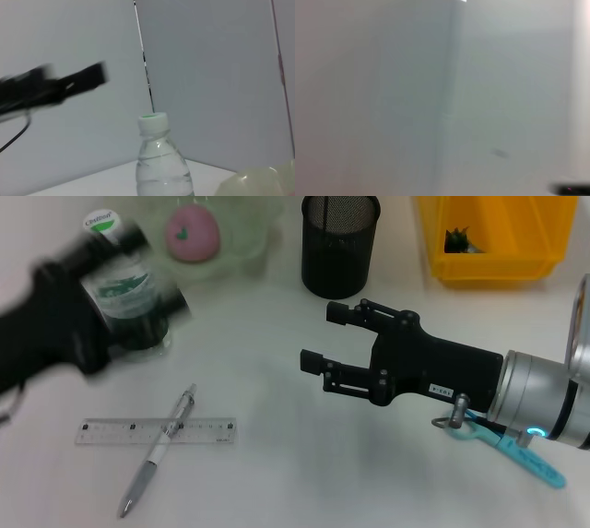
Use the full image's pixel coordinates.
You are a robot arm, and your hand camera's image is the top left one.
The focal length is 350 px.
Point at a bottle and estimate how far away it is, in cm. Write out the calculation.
Location: (165, 189)
Edges: (136, 177), (188, 169)
Apparent size = √((188 − 136)² + (177 − 169)²) = 53 px
True size ≈ 5.5 cm
Depth = focal length × true size ÷ apparent size = 350 × 5.5 ÷ 53 = 36.3 cm
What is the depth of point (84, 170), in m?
0.84
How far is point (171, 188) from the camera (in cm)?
35.3
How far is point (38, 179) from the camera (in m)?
0.80
